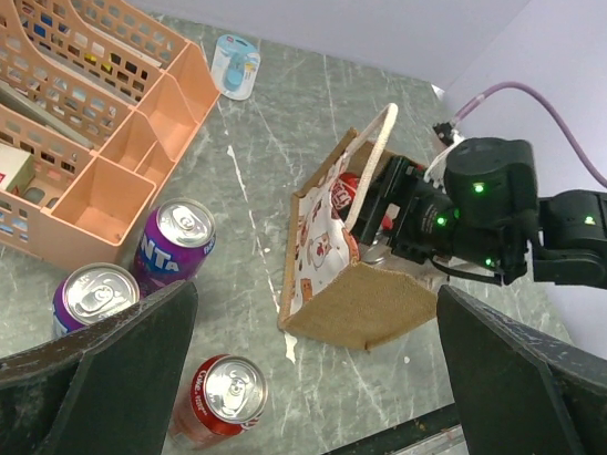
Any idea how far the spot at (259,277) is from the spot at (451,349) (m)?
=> 0.43 metres
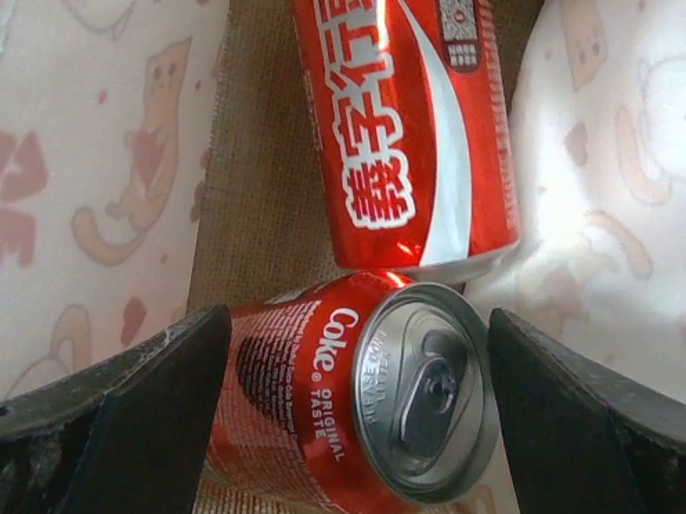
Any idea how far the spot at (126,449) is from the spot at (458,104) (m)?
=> 0.12 metres
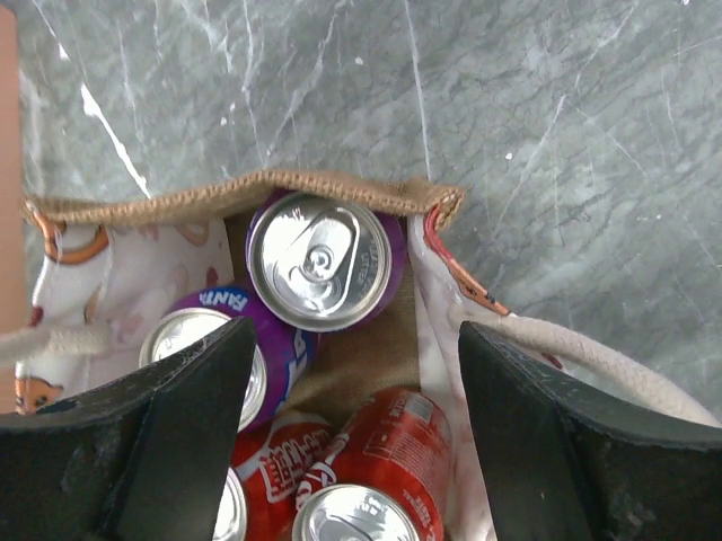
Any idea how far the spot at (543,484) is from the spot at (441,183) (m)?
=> 0.21 metres
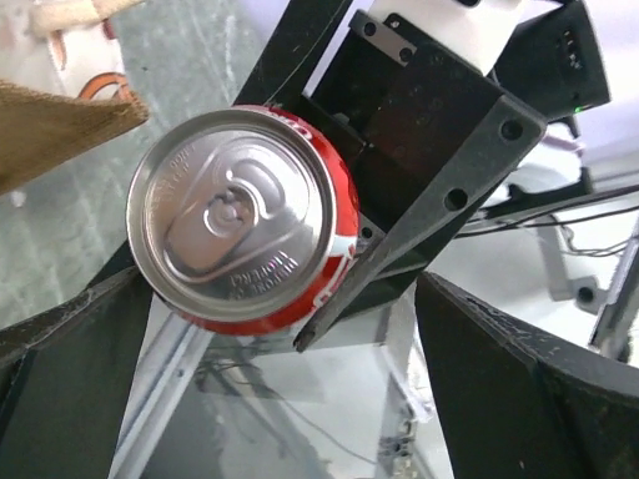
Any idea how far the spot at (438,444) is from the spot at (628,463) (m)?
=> 0.81 metres
